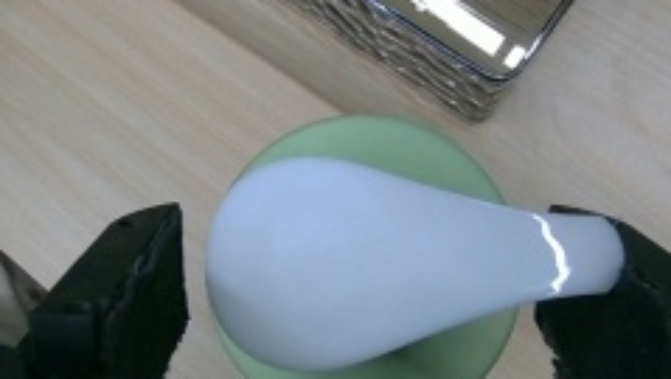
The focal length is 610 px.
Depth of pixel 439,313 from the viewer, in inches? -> 3.3
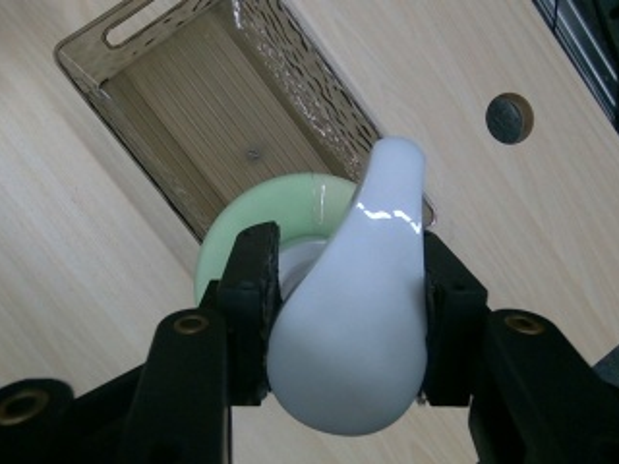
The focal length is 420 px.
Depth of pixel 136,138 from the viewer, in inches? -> 14.1
